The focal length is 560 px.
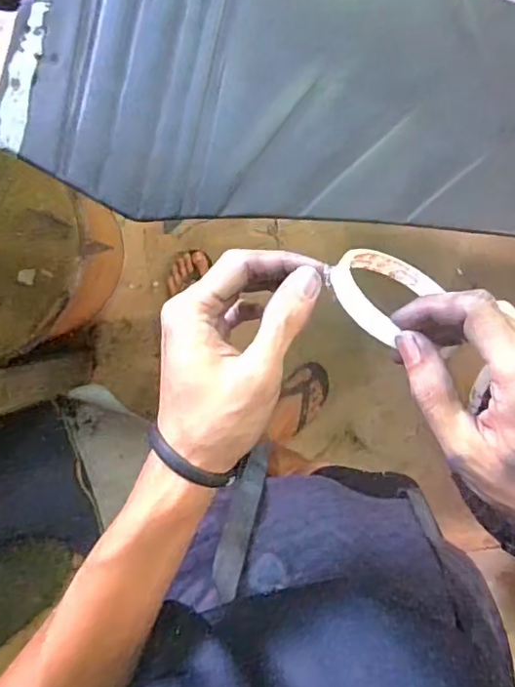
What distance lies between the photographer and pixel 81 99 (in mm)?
461

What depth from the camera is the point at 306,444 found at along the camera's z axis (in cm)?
137.2

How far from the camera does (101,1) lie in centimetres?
45.2

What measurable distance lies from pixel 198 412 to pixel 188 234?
1.131 m

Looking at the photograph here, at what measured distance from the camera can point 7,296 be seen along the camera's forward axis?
913mm

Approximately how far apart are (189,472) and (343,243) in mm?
1123

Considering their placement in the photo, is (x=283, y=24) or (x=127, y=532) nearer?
(x=127, y=532)

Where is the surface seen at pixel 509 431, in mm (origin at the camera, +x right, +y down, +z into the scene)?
(112, 38, 247)

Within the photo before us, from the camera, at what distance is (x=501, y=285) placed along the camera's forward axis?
1.371 metres

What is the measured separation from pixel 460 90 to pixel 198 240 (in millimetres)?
972

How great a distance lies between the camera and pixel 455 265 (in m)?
1.368

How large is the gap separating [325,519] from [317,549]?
1.62 inches

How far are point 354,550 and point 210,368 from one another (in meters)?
0.255

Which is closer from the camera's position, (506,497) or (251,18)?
(506,497)

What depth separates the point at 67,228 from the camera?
0.888 metres

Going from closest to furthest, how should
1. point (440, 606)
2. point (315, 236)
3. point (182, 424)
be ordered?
1. point (182, 424)
2. point (440, 606)
3. point (315, 236)

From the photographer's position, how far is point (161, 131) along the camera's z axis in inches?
18.27

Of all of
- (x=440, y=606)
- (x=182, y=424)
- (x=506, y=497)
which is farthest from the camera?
(x=440, y=606)

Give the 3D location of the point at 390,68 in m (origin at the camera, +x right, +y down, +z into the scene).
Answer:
(0.117, -0.241, 0.459)

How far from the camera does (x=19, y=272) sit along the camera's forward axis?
90.2 centimetres

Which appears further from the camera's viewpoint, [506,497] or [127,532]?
[127,532]

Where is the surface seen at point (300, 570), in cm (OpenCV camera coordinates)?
(3.5, 16.5, 44.0)

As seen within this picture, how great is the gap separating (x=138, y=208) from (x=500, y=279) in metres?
1.156
